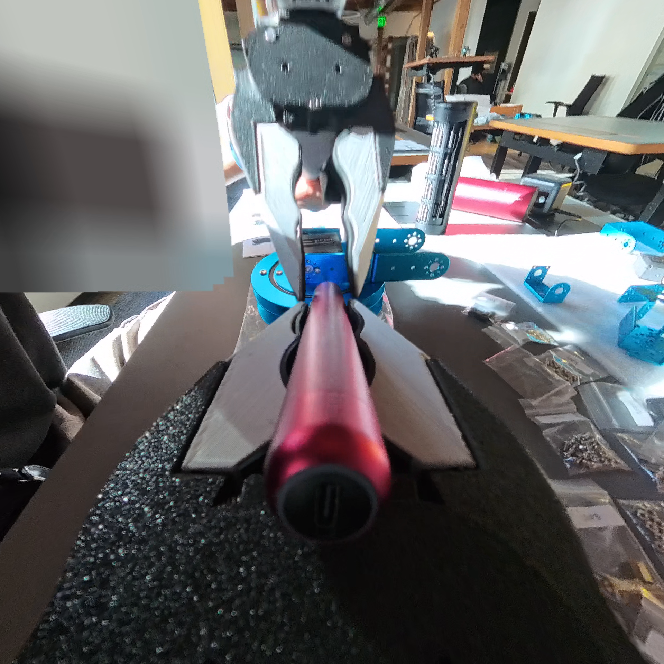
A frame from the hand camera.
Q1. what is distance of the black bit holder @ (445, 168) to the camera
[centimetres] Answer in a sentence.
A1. The black bit holder @ (445, 168) is at a depth of 42.5 cm.

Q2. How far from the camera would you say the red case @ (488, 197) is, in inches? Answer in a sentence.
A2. The range from the camera to the red case @ (488, 197) is 20.3 in.

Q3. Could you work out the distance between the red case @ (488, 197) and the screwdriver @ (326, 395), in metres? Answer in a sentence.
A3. The distance of the red case @ (488, 197) from the screwdriver @ (326, 395) is about 0.608 m.

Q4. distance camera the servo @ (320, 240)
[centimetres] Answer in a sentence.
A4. Relative to the camera, the servo @ (320, 240) sits at a depth of 23.5 cm.

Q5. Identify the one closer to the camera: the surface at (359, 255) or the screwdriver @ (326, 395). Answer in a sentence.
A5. Between the surface at (359, 255) and the screwdriver @ (326, 395), the one more in the foreground is the screwdriver @ (326, 395).

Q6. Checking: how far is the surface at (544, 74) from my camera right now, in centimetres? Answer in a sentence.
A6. The surface at (544, 74) appears at a camera distance of 487.1 cm.

